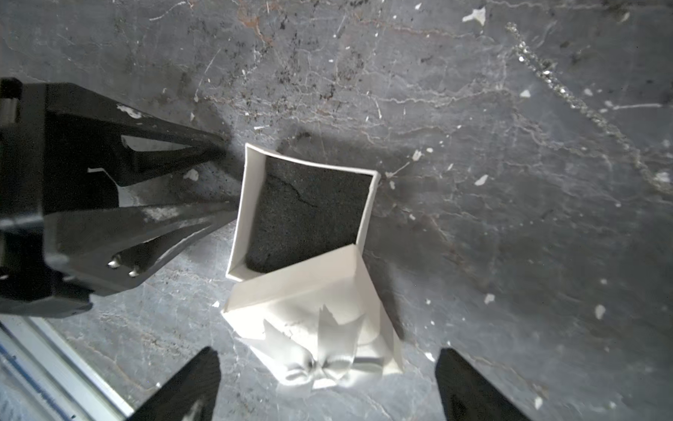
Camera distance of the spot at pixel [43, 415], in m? 0.234
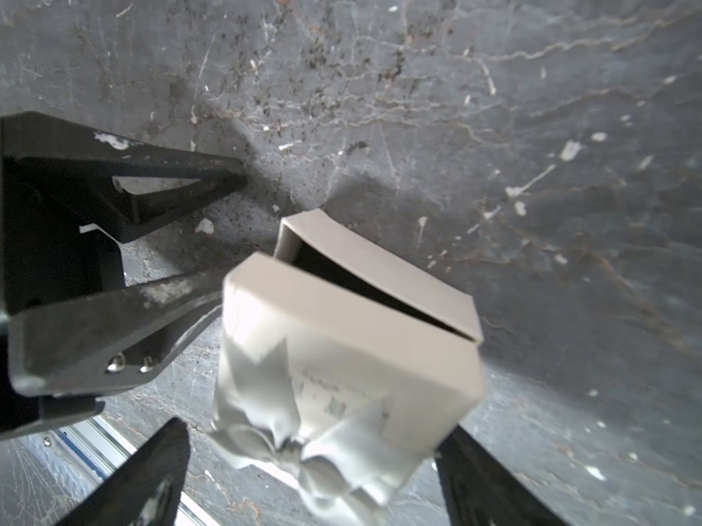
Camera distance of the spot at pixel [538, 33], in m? 0.099
